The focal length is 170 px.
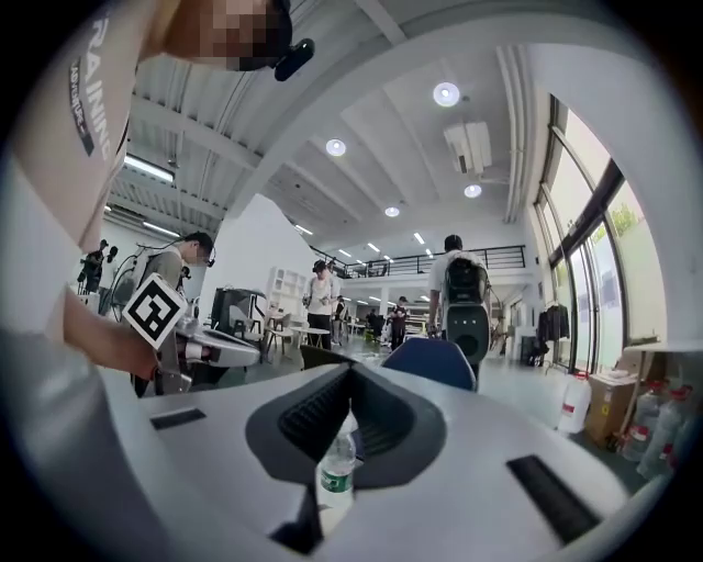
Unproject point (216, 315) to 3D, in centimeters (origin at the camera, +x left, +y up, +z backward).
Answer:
(244.1, -59.0, -242.9)

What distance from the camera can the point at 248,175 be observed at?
194.7cm

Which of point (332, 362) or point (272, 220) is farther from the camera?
point (272, 220)

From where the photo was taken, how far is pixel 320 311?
7.433 feet

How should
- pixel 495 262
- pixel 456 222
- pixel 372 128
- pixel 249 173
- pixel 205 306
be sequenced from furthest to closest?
pixel 456 222, pixel 495 262, pixel 372 128, pixel 205 306, pixel 249 173

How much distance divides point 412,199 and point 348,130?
3.811m

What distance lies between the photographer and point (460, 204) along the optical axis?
5547 mm

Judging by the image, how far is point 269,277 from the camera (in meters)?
3.933

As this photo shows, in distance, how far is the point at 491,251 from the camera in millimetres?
4880

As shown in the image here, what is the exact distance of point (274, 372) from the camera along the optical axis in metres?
1.954

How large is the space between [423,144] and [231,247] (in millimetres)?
5780

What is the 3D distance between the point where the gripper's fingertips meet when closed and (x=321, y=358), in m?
0.969

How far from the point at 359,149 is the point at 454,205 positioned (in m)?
4.209

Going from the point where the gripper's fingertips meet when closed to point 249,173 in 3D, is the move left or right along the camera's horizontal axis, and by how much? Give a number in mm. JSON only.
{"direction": "left", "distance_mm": 1516}

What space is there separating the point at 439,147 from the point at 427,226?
312.2cm

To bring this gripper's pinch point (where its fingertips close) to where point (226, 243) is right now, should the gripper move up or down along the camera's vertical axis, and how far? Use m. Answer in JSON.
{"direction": "up", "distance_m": 0.843}

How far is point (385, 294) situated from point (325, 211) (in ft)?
16.589

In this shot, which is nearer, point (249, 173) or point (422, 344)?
point (422, 344)

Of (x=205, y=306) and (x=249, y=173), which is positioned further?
(x=205, y=306)

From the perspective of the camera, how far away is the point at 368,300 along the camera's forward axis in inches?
294.52

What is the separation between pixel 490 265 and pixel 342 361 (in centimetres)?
645.3

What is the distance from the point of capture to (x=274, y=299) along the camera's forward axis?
3.969 metres

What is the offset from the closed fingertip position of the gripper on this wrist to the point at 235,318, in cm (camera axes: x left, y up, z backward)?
(156.5, -43.1, -179.7)

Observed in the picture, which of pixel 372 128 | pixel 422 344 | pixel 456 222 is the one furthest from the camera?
pixel 456 222

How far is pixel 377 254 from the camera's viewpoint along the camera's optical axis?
8.430 metres

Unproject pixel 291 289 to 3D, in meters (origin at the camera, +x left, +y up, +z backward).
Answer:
(1.737, -0.187, -4.454)

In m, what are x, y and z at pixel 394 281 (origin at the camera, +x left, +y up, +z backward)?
(-1.633, 0.040, -6.449)
